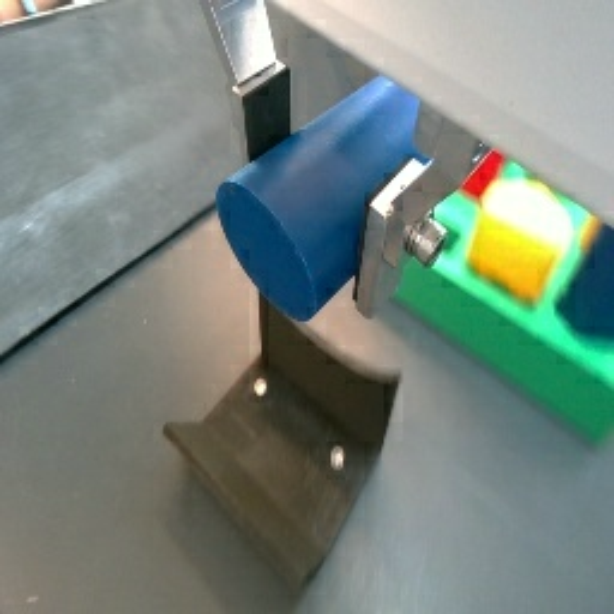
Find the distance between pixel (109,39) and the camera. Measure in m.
0.41 metres

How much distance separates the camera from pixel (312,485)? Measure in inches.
10 inches

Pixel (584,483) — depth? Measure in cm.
28 centimetres

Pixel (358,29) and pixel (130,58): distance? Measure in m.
0.44 metres

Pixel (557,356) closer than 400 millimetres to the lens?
yes

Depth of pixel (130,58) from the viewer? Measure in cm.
42 centimetres

